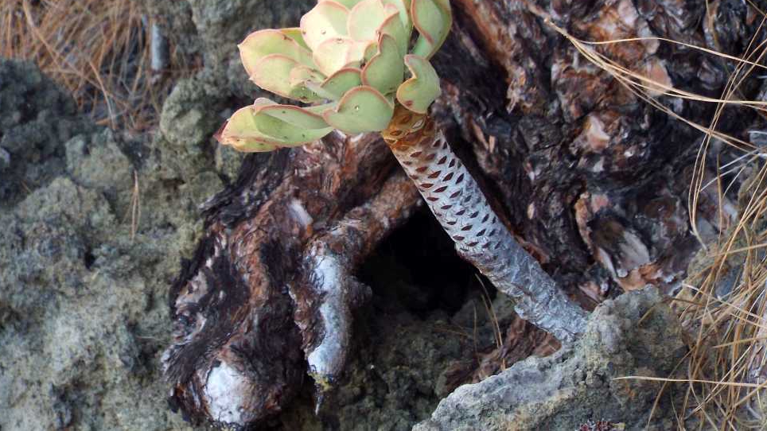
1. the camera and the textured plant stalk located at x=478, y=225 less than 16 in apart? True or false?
False.
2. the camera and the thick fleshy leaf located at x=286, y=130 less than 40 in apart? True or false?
True.
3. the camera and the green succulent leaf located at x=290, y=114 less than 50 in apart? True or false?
True.
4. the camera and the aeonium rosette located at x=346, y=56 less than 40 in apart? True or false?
True.
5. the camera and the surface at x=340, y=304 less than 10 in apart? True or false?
False.
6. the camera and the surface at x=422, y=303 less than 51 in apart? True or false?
True.
